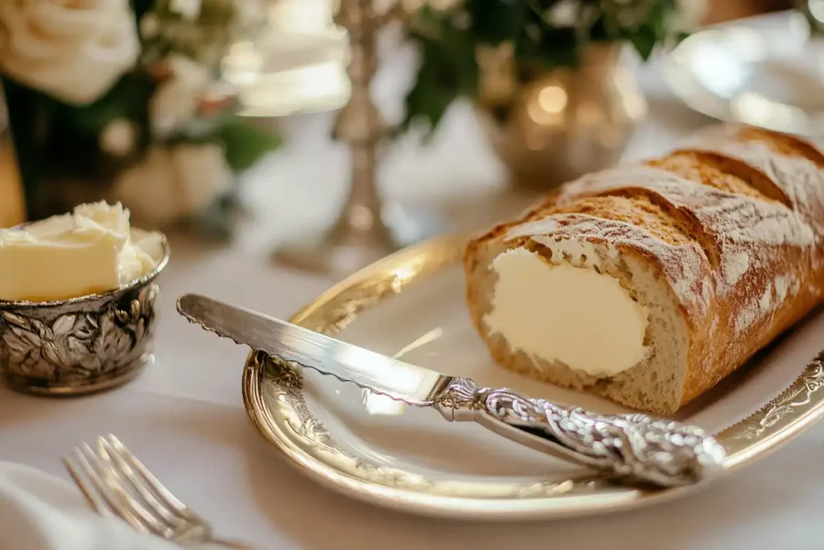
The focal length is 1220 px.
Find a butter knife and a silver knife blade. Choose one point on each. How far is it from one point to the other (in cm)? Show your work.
Butter knife: at (482, 406), depth ~ 44.9 cm
Silver knife blade: at (315, 351), depth ~ 48.4 cm
Offset in the image plane ~ 6.7 cm
Depth offset = 48.4 - 44.9 = 3.5 cm
Total distance = sqrt(offset in the image plane**2 + depth offset**2) = sqrt(6.7**2 + 3.5**2) = 7.6 cm
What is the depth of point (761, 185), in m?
0.541
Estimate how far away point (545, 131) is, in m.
0.692
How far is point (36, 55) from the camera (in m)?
0.547
